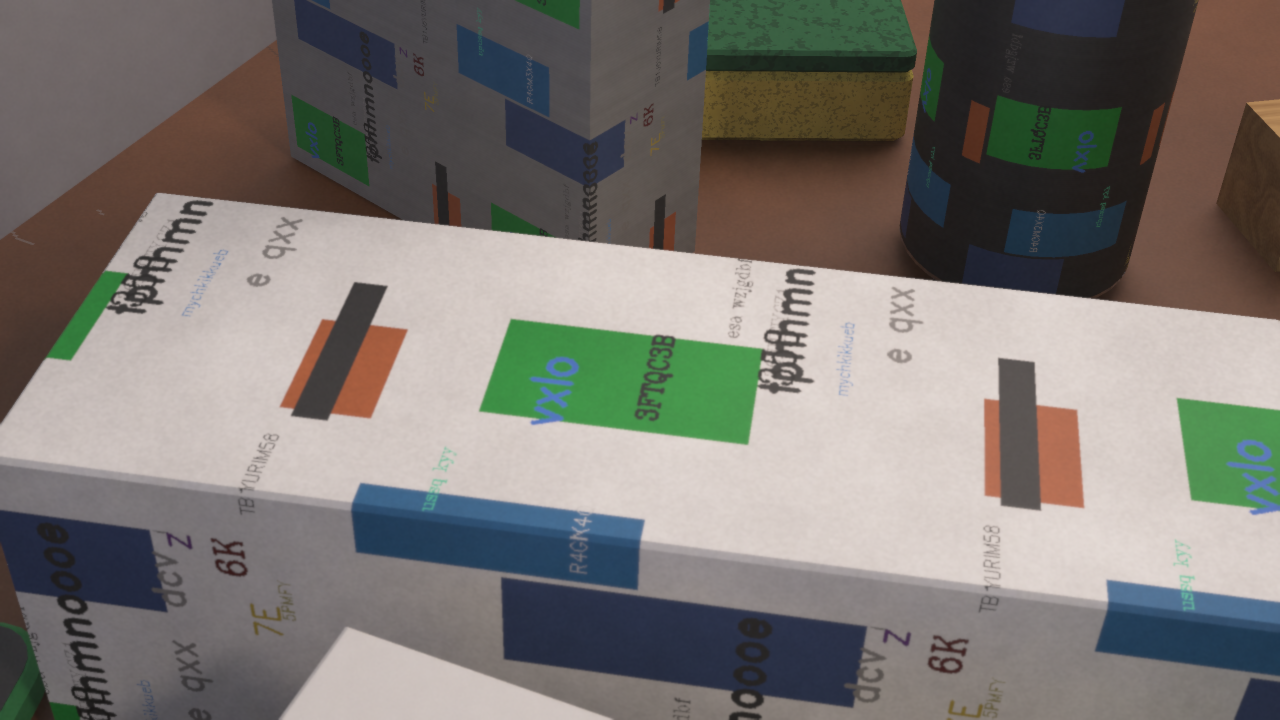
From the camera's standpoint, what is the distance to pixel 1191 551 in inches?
9.07

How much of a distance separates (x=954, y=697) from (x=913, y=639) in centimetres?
1.3

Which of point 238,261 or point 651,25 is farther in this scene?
point 651,25

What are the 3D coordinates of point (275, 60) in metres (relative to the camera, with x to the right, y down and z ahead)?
(-0.098, -0.081, 0.453)

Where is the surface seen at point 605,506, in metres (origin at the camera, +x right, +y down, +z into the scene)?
(-0.005, 0.020, 0.234)

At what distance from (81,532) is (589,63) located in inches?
5.38

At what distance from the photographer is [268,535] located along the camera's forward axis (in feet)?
0.783

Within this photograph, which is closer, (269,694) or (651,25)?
(269,694)

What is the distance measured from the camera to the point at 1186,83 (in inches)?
18.02

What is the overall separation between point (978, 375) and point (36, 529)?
0.468 feet

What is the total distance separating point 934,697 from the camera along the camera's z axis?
239mm

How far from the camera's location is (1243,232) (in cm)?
40.3

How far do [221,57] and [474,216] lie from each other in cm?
67.0

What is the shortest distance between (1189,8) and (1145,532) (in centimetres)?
14.5

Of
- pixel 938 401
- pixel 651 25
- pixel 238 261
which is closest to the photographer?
pixel 938 401

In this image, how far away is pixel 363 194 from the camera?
1.320 ft

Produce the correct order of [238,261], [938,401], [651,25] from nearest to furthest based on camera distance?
[938,401], [238,261], [651,25]

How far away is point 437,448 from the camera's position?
0.242m

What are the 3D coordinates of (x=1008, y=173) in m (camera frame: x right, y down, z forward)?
(0.077, -0.039, 0.352)

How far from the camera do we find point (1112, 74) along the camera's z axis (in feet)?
1.097

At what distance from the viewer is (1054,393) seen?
0.255 meters

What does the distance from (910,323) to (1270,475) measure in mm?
59

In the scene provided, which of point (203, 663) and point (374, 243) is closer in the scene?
point (203, 663)
